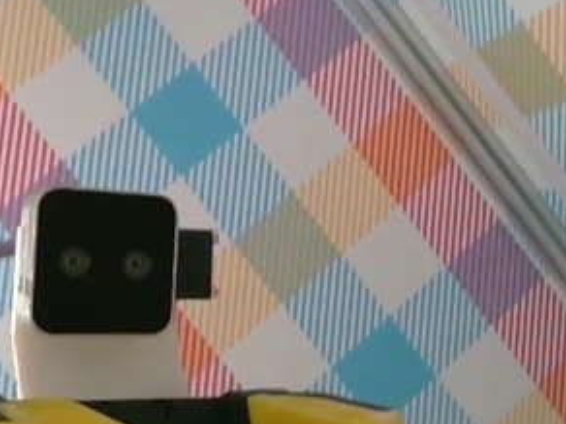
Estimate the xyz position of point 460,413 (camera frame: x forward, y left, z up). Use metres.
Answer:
(0.861, -0.197, -0.225)

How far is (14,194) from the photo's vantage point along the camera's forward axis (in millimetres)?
757

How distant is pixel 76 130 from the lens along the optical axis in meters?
0.779

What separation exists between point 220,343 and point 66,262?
1.958ft

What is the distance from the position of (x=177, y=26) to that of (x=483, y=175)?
38.0 centimetres

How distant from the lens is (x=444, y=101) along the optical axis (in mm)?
859

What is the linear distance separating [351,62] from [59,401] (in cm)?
73.8

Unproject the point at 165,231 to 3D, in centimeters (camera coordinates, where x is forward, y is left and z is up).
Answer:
(22.7, 3.5, -0.6)

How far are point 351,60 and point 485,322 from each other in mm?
331

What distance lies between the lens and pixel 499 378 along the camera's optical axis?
0.877 m

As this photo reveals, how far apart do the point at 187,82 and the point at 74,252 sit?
2.031 feet

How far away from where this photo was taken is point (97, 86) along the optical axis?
31.06 inches

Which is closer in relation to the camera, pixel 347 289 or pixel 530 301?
pixel 347 289

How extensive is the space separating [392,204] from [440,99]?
12.7 centimetres

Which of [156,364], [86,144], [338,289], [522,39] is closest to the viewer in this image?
[156,364]

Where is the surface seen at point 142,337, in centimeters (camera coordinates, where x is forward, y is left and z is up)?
(22.3, 4.2, -3.7)

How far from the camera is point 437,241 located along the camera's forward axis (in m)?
0.871

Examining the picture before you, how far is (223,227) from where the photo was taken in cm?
81.0

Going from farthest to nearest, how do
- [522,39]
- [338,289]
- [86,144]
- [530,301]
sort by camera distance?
[530,301] > [338,289] > [86,144] > [522,39]

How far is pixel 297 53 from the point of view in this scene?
848mm

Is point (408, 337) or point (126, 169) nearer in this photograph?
point (126, 169)

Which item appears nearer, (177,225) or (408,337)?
(177,225)

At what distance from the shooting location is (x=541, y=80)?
74.4 centimetres
